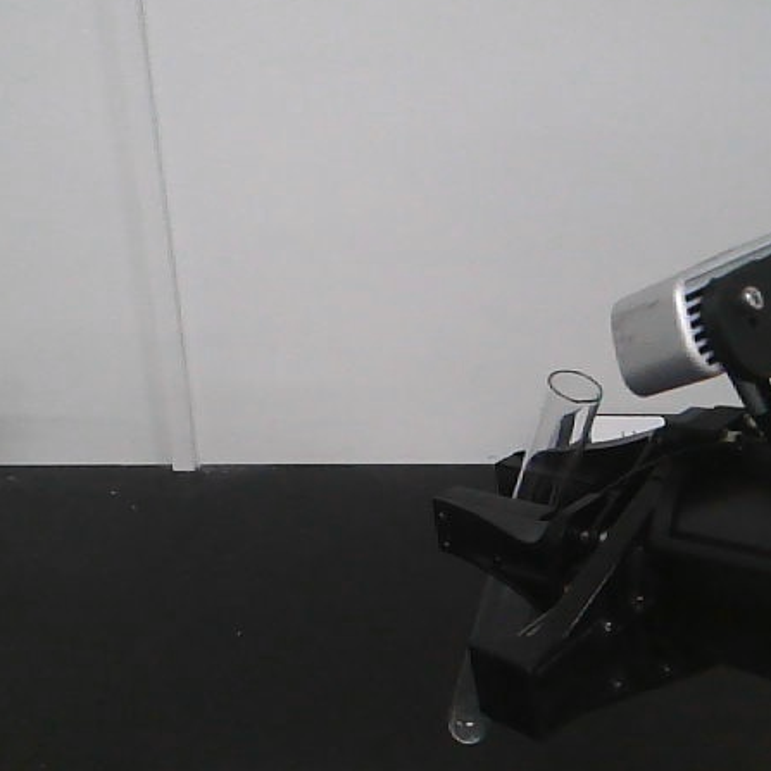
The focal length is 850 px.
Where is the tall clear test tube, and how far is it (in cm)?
(580, 392), 96.7 cm
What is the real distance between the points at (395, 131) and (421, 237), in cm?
11.0
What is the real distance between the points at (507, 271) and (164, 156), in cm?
37.2
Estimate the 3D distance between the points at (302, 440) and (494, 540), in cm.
73.6
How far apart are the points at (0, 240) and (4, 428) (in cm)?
22.9
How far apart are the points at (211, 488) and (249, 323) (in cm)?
19.5
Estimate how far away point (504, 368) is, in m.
0.95
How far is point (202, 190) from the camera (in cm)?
87.1
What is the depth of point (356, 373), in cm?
96.2
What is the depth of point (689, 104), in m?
0.84
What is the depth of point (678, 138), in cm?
85.5
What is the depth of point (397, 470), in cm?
100.1
